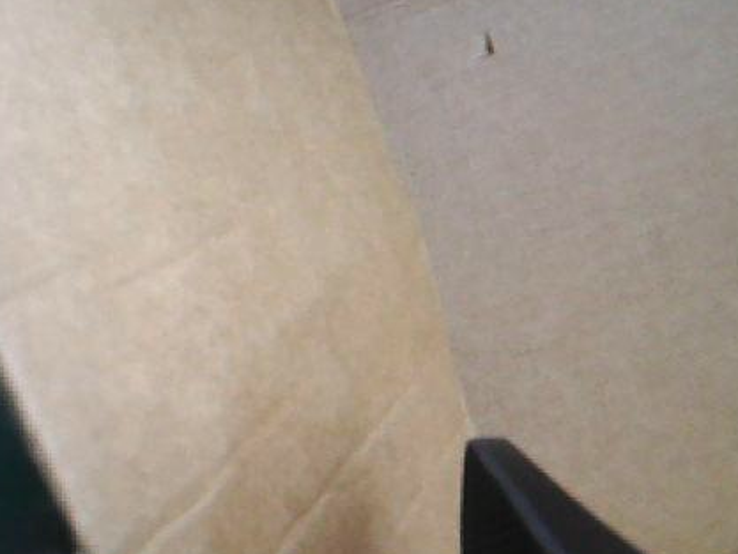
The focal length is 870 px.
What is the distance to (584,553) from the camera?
3.46 inches

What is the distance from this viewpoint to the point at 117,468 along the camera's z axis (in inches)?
3.62

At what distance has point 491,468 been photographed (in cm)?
10.7

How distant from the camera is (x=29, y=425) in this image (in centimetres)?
8.1

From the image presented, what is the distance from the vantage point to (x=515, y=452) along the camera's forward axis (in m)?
0.114

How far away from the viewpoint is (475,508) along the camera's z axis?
0.111 m

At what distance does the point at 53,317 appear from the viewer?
88mm
